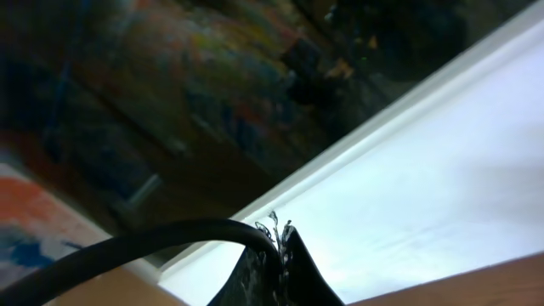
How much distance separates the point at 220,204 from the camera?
1.32 m

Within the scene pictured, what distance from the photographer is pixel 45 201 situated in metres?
0.93

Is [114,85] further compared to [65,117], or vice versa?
[114,85]

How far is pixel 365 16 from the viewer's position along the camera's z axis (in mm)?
1576

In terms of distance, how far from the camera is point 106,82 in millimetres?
1244

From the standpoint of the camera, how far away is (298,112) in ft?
6.83

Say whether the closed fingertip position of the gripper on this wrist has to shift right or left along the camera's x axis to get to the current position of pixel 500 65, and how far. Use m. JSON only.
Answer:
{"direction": "right", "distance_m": 0.290}

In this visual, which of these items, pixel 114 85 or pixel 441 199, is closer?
pixel 441 199

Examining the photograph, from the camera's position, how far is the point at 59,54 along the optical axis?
1.17 m

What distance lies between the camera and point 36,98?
1.04 metres

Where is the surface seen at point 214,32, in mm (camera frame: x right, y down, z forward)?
(-383, -830, 1916)

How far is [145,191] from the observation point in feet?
3.70

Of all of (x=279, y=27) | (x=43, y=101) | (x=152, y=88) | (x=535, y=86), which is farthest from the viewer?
(x=279, y=27)

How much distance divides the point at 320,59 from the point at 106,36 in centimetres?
122.8

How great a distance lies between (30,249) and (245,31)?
173.8cm

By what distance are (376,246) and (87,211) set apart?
37.73 inches

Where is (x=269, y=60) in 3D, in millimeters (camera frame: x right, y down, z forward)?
(-4, -691, 2092)

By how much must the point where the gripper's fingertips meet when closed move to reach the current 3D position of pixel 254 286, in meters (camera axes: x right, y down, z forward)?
(-0.003, -0.005, -0.035)

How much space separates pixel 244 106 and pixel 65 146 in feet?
3.23

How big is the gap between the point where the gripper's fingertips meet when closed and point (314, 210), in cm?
48.3

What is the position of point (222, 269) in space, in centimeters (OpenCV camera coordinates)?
(-13.7, 34.4, 80.0)

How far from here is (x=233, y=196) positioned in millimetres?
1386

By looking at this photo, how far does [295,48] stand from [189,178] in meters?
1.14

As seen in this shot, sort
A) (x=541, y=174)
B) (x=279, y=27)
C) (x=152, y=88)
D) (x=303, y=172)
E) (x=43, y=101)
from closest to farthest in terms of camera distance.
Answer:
(x=541, y=174), (x=303, y=172), (x=43, y=101), (x=152, y=88), (x=279, y=27)

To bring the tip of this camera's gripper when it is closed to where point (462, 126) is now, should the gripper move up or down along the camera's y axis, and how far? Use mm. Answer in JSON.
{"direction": "up", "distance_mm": 71}

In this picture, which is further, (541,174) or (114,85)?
(114,85)

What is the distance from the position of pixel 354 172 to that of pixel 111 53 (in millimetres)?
1348
